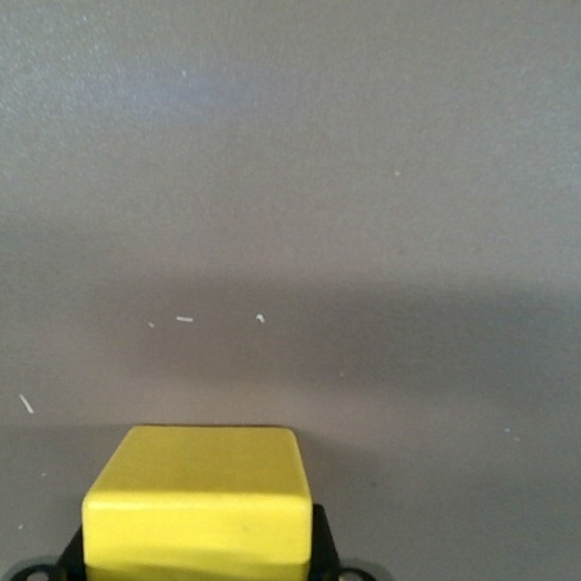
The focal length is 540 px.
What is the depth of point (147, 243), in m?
0.150
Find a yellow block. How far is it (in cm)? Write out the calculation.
Position in the image: (199, 513)
Edge pixels: (84, 548), (309, 548)
Span in pixels = 309 - 84 = 225 px
Actual span ≈ 5.1 cm
Distance = focal length · actual span / span in pixels = 540 · 5.1 / 225 = 12.2 cm
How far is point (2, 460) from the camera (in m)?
0.166
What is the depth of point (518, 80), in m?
0.141
